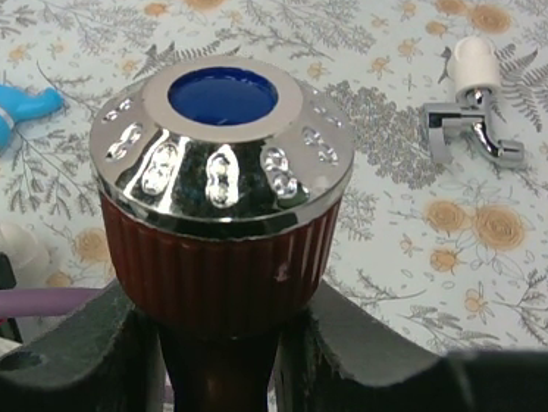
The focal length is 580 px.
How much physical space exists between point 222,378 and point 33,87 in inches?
19.61

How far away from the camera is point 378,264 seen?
1.475 ft

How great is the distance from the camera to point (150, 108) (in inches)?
3.14

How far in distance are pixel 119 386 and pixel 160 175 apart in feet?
0.090

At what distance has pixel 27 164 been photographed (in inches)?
19.08

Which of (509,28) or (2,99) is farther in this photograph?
(509,28)

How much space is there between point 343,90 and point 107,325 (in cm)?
47.1

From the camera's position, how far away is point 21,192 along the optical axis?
0.470 m

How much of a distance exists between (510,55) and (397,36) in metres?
0.107

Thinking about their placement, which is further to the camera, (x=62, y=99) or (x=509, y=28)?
(x=509, y=28)

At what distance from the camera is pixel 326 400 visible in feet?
0.222

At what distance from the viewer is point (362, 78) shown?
54.2 centimetres

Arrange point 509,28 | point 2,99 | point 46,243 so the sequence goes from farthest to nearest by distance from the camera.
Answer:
point 509,28 > point 2,99 > point 46,243

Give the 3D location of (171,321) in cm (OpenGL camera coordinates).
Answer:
(-1.6, -1.8, -9.1)

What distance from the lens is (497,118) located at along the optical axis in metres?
0.523

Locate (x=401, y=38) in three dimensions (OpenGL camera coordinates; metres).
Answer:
(0.125, 0.164, -0.569)

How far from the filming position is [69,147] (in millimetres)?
494

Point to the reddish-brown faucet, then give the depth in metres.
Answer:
(219, 225), 0.074 metres
